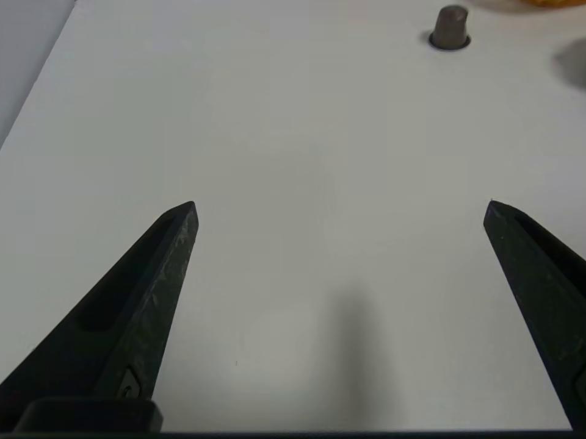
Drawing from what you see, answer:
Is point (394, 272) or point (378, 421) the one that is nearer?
point (378, 421)

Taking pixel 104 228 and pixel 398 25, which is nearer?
pixel 104 228

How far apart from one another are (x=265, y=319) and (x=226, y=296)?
0.091 ft

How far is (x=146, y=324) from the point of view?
8.4 centimetres

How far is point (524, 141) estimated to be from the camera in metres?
0.254

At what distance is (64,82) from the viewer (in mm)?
386

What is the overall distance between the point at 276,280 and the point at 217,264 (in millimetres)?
39

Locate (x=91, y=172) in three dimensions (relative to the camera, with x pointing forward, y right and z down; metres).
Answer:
(0.302, -0.152, -0.036)

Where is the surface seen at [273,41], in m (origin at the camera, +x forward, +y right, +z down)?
(0.373, -0.018, -0.169)

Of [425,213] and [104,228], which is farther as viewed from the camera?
[104,228]

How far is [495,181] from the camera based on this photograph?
239 mm

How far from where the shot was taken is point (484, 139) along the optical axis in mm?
260

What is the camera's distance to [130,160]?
0.304 meters

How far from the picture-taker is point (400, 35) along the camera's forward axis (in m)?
0.349

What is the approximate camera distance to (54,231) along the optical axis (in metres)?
0.272

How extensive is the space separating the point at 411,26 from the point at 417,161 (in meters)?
0.171

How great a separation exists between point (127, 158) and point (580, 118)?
12.85 inches
